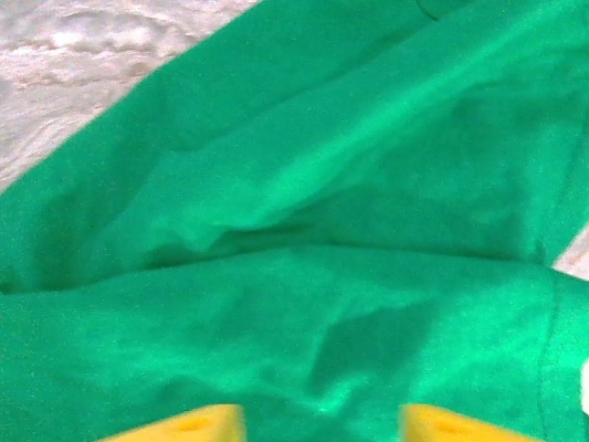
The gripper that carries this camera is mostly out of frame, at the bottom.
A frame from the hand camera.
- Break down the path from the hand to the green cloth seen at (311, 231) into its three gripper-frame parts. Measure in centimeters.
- left: 0.4 centimeters / up: 0.8 centimeters / forward: 9.7 centimeters
